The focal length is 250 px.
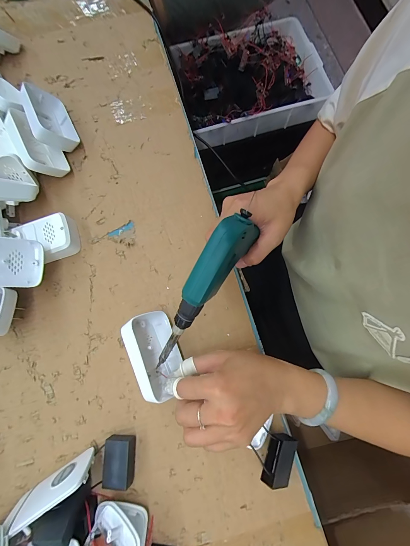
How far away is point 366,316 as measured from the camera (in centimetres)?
23.2

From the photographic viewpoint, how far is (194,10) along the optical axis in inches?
29.19

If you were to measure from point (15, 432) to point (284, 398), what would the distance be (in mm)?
321

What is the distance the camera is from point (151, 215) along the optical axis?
368 millimetres

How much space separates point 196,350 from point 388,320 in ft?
0.674

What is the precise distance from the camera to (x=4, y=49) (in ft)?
1.370

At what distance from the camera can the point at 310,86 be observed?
33.21 inches

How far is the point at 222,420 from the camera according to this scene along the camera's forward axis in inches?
8.76

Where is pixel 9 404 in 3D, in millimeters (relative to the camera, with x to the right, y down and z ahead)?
(-241, 163, 314)

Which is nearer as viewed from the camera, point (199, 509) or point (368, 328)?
point (368, 328)

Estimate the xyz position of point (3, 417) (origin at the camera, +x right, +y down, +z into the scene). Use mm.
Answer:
(-245, 177, 310)

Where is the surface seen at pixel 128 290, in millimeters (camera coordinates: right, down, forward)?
(-103, 24, 342)

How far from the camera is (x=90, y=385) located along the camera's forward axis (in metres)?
0.316

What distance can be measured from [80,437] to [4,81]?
1.742 ft

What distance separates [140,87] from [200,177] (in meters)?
0.187

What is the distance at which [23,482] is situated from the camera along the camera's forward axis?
11.52 inches

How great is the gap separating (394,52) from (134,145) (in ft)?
1.053

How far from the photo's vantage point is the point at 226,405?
0.222 meters

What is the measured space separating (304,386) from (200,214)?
253 mm

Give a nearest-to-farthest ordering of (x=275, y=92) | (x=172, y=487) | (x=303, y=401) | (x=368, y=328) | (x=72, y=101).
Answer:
(x=368, y=328)
(x=303, y=401)
(x=172, y=487)
(x=72, y=101)
(x=275, y=92)

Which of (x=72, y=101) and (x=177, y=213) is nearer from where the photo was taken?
(x=177, y=213)

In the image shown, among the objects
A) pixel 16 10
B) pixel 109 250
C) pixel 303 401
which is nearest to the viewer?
pixel 303 401

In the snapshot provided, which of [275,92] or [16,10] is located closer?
[16,10]
